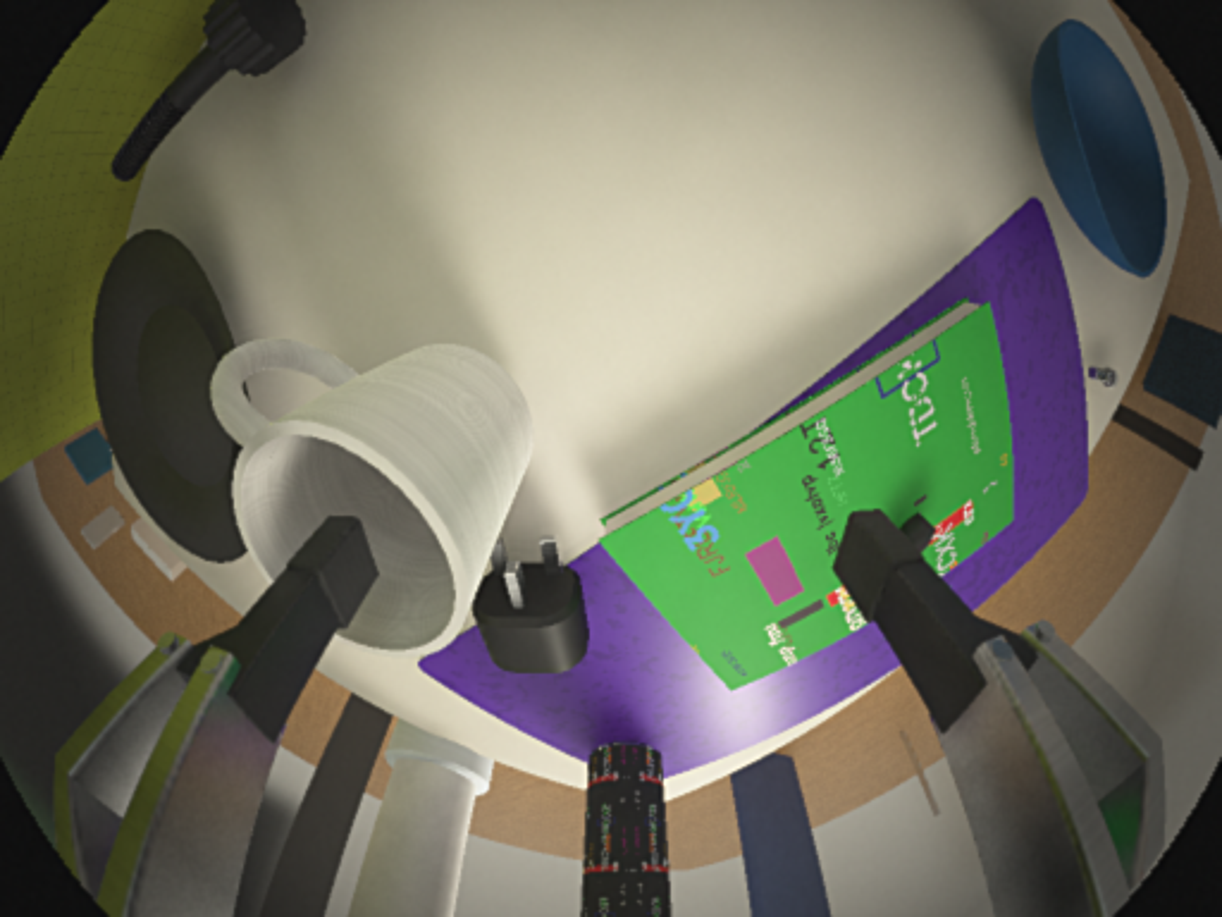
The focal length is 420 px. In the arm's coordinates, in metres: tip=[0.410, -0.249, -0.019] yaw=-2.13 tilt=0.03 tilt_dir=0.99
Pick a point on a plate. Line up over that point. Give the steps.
Plate: at (168, 392)
Where the gripper would land: (609, 431)
Error right in the image ≈ -0.243 m
Error up in the image ≈ 0.030 m
Image right, in the arm's axes = (cos(yaw), sin(yaw)) = (cos(-2.13), sin(-2.13)) = (-0.531, -0.848)
Image up, in the arm's axes = (-sin(yaw), cos(yaw)) = (0.848, -0.531)
Move = error right × image right + error up × image up = -0.243 × (-0.531, -0.848) + 0.030 × (0.848, -0.531) = (0.154, 0.190) m
New position = tip + move = (0.410, -0.249) + (0.154, 0.190) = (0.564, -0.059) m
Length of the move = √(0.154² + 0.190²) = 0.245 m
Lined up to begin with (within 0.02 m)? 0.245 ≥ 0.02, so no
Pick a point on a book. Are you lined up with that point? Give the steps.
Book: at (798, 488)
Where the gripper would land: (609, 431)
Error right in the image ≈ 0.069 m
Error up in the image ≈ -0.014 m
Image right, in the arm's axes = (cos(yaw), sin(yaw)) = (cos(-2.13), sin(-2.13)) = (-0.531, -0.848)
Image up, in the arm's axes = (-sin(yaw), cos(yaw)) = (0.848, -0.531)
Move = error right × image right + error up × image up = 0.069 × (-0.531, -0.848) + (-0.014) × (0.848, -0.531) = (-0.049, -0.051) m
New position = tip + move = (0.410, -0.249) + (-0.049, -0.051) = (0.361, -0.300) m
Length of the move = √((-0.049)² + (-0.051)²) = 0.071 m
Lined up (within 0.02 m)? 0.071 ≥ 0.02, so no
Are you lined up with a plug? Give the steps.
Plug: at (533, 614)
Where the gripper would land: (609, 431)
Error right in the image ≈ -0.027 m
Error up in the image ≈ -0.057 m
Image right, in the arm's axes = (cos(yaw), sin(yaw)) = (cos(-2.13), sin(-2.13)) = (-0.531, -0.848)
Image up, in the arm's axes = (-sin(yaw), cos(yaw)) = (0.848, -0.531)
Move = error right × image right + error up × image up = -0.027 × (-0.531, -0.848) + (-0.057) × (0.848, -0.531) = (-0.034, 0.053) m
New position = tip + move = (0.410, -0.249) + (-0.034, 0.053) = (0.376, -0.196) m
Length of the move = √((-0.034)² + 0.053²) = 0.063 m
Lined up (within 0.02 m)? 0.063 ≥ 0.02, so no
